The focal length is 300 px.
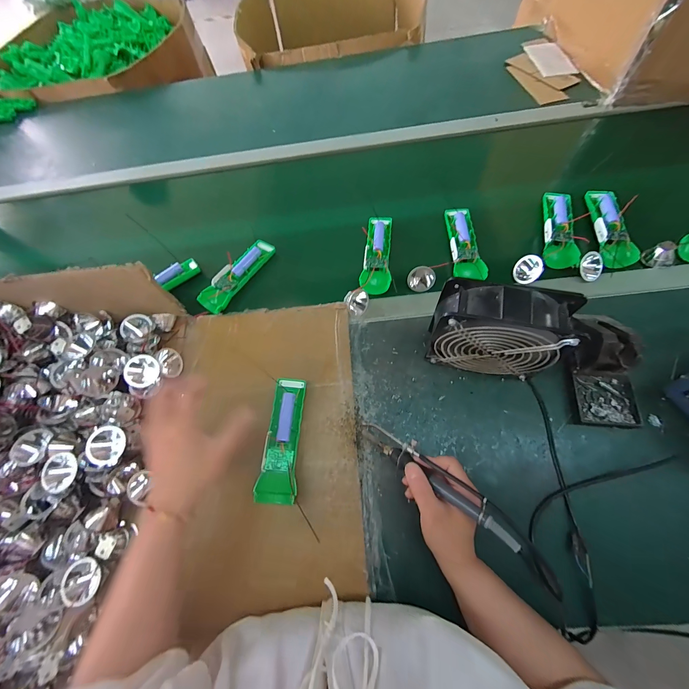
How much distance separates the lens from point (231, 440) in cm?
32.3

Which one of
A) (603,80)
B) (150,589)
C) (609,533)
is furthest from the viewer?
(603,80)

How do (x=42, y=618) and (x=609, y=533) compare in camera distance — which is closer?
(x=42, y=618)

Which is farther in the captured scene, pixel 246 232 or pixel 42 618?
pixel 246 232

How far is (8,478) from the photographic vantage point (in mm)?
357

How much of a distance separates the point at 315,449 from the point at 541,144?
83.6cm

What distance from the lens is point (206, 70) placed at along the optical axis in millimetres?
1008

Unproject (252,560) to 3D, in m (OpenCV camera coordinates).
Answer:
(-0.108, 0.253, 0.354)

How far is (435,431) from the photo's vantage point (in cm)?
40.9

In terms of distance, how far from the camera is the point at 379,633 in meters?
0.25

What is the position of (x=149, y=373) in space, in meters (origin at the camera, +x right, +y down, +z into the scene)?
(-0.283, 0.042, 0.437)

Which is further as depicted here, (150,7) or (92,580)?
(150,7)

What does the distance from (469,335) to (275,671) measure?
341mm

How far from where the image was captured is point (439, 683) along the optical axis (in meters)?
0.21

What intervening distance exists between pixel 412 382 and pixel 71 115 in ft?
3.69

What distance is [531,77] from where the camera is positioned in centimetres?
64.7

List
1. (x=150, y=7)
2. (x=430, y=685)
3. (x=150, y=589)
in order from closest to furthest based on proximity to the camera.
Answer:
1. (x=430, y=685)
2. (x=150, y=589)
3. (x=150, y=7)

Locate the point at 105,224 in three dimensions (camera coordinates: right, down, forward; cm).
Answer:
(-52.0, -26.1, 65.8)

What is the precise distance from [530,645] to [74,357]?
58.6cm

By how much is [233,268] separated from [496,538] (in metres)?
0.52

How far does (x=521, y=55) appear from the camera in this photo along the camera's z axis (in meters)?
0.67

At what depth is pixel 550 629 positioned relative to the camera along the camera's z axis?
0.28 metres

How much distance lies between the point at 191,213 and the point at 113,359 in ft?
1.45
